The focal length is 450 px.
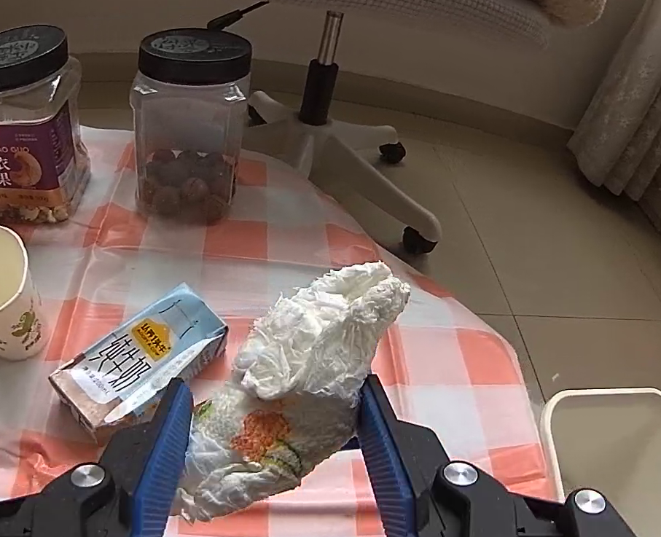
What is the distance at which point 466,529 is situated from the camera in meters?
0.063

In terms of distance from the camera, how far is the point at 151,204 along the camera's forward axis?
388 mm

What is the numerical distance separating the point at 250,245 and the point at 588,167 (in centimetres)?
129.2

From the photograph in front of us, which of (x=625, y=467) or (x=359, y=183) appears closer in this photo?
(x=625, y=467)

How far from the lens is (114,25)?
989 millimetres

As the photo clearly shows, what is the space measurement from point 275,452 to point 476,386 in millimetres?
288

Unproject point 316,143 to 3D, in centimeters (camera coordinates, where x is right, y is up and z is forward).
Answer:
(-2.2, 22.3, 78.5)

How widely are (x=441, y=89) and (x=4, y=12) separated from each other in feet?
4.331

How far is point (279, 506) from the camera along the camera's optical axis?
9.94 inches

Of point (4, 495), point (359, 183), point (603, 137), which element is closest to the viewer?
point (4, 495)

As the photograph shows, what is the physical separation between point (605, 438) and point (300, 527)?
15.56 inches

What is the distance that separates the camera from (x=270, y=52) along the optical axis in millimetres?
1154

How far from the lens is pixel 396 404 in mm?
322

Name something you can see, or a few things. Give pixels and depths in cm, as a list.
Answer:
- milk carton (146, 359): 27.5 cm
- crumpled tissue wad (306, 374): 10.8 cm

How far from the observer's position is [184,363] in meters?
0.279

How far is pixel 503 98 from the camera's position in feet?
4.341

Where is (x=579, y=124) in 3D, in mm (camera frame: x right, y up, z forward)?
(861, 484, 1307)

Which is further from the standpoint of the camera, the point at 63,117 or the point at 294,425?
the point at 63,117
